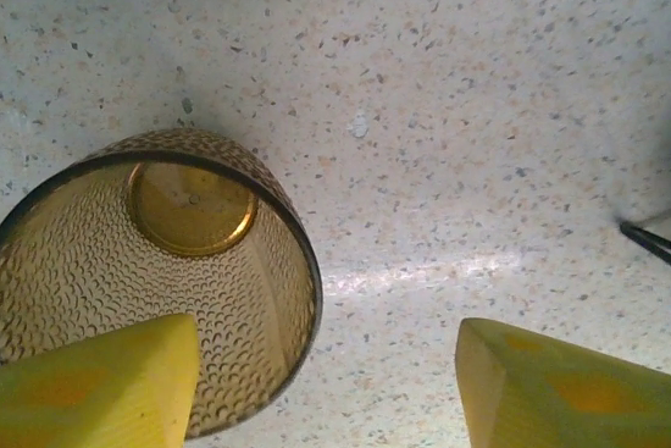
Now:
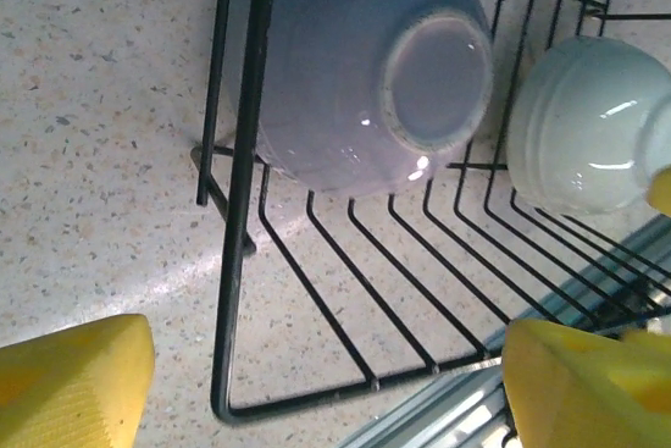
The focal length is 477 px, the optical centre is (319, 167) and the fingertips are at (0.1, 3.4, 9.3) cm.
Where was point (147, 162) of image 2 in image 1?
[570, 227]
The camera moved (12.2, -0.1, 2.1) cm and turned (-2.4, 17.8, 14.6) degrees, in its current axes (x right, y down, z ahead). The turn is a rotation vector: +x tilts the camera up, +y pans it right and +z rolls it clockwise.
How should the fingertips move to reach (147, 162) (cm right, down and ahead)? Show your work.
Same point in image 1: (570, 227)
Lens distortion: small
With the camera's turn undone = (570, 227) rotated by (2.4, -17.8, -14.6) degrees = (407, 161)
Shift in x = 407 - 147 = 260 px
Pixels from centre = 407 - 319 = 88 px
Depth = (focal length * move right - pixels from centre * move ahead) / shift = (477 * 12.2 - 88 * 2.1) / 260 = (5819.4 - 184.8) / 260 = 5634.6 / 260 = 21.7 cm
Right of the camera = (x - centre x) * depth / focal length = (147 - 319) * 21.7 / 477 = -7.8 cm
Down from the camera = (y - centre y) * depth / focal length = (162 - 167) * 21.7 / 477 = -0.2 cm
From the fingertips = (right, down, depth) - fingertips = (-7.8, -0.2, 21.7) - (0.1, 3.4, 9.3) = (-7.9, -3.6, 12.4) cm
Between the fingers? no
